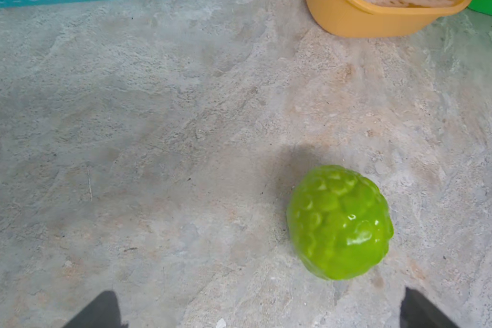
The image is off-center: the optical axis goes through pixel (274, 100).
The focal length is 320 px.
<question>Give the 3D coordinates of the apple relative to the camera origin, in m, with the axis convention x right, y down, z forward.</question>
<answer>[0.049, 0.063, 0.205]</answer>
